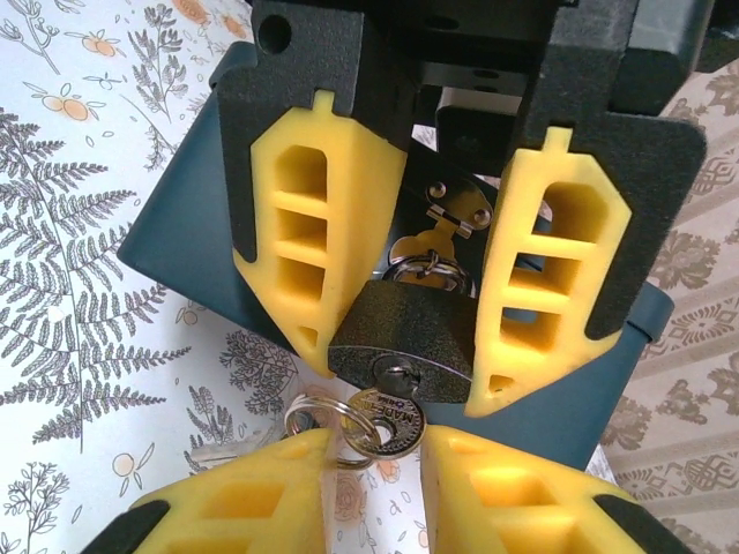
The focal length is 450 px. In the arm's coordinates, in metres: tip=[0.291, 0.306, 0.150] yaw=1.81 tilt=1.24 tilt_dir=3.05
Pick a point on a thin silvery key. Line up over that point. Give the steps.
Thin silvery key: pixel (390, 425)
Spot straight below the gripper: (347, 459)
Gap right in the image: about 0.006 m
Gap up in the image: about 0.007 m
Image right, in the arm's axes = (cos(yaw), sin(yaw)) = (cos(1.81), sin(1.81)) = (-0.237, 0.972)
Image up, in the arm's axes = (-sin(yaw), cos(yaw)) = (-0.972, -0.237)
Move = gap right * image right + gap up * image up = 0.006 * (-0.237, 0.972) + 0.007 * (-0.972, -0.237) = (-0.008, 0.004) m
New position = tip + move = (0.291, 0.306) + (-0.008, 0.004) = (0.283, 0.310) m
Length of the move = sqrt((-0.008)^2 + 0.004^2) = 0.009 m
Lined up already (within 0.02 m)? 0.009 < 0.02, so yes
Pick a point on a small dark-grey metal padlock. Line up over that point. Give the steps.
Small dark-grey metal padlock: pixel (405, 336)
Spot straight below the gripper: (347, 459)
Gap right in the image: about -0.004 m
Gap up in the image: about 0.020 m
Image right, in the arm's axes = (cos(yaw), sin(yaw)) = (cos(1.81), sin(1.81)) = (-0.237, 0.972)
Image up, in the arm's axes = (-sin(yaw), cos(yaw)) = (-0.972, -0.237)
Move = gap right * image right + gap up * image up = -0.004 * (-0.237, 0.972) + 0.020 * (-0.972, -0.237) = (-0.018, -0.009) m
New position = tip + move = (0.291, 0.306) + (-0.018, -0.009) = (0.273, 0.297) m
Length of the move = sqrt((-0.018)^2 + (-0.009)^2) = 0.02012 m
Lined up already (within 0.02 m)? 0.02012 >= 0.02, so no
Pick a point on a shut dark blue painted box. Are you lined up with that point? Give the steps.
Shut dark blue painted box: pixel (185, 225)
Spot straight below the gripper: (347, 459)
Gap right in the image: about -0.042 m
Gap up in the image: about 0.061 m
Image right, in the arm's axes = (cos(yaw), sin(yaw)) = (cos(1.81), sin(1.81)) = (-0.237, 0.972)
Image up, in the arm's axes = (-sin(yaw), cos(yaw)) = (-0.972, -0.237)
Move = gap right * image right + gap up * image up = -0.042 * (-0.237, 0.972) + 0.061 * (-0.972, -0.237) = (-0.049, -0.055) m
New position = tip + move = (0.291, 0.306) + (-0.049, -0.055) = (0.242, 0.251) m
Length of the move = sqrt((-0.049)^2 + (-0.055)^2) = 0.074 m
Lined up (within 0.02 m)? 0.074 >= 0.02, so no
